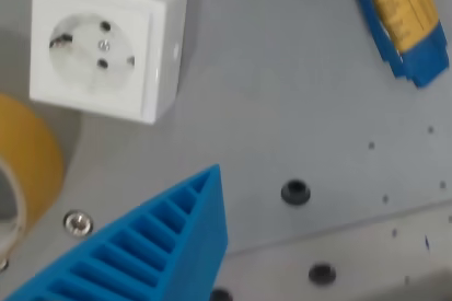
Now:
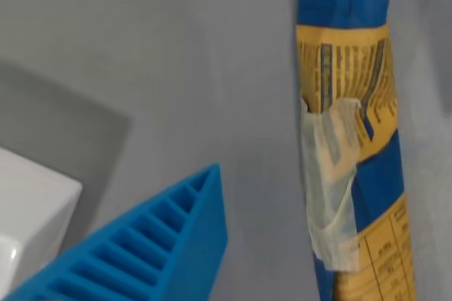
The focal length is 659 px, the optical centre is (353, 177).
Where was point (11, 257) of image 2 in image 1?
[157, 13]
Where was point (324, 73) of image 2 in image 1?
out of view
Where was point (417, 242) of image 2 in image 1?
out of view
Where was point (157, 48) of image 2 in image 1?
out of view
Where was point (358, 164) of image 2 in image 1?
out of view
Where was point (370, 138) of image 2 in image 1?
out of view
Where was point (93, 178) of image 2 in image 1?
out of view
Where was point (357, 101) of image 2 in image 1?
out of view
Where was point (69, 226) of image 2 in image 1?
[183, 20]
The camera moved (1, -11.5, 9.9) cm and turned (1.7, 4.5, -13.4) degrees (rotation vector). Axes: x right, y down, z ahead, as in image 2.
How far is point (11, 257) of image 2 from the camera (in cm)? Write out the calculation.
Match in image 1: (157, 13)
Lens distortion: small
With the camera's turn undone = (157, 13) rotated by (-1.7, -4.5, 13.4) degrees = (144, -18)
Disparity in y = -18 - 257 = -275 px
Pixels from centre = -18 - 177 = -195 px
Depth = (focal length * move down - pixels from centre * move ahead) / disparity = (659 * (-11.5) - (-195) * 9.9) / (-275) = (-7578.5 - (-1930.5)) / (-275) = -5648 / (-275) = 20.5 cm
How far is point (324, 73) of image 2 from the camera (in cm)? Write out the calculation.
Match in image 1: out of view, so can't triangulate
Estimated depth ≈ 19.6 cm
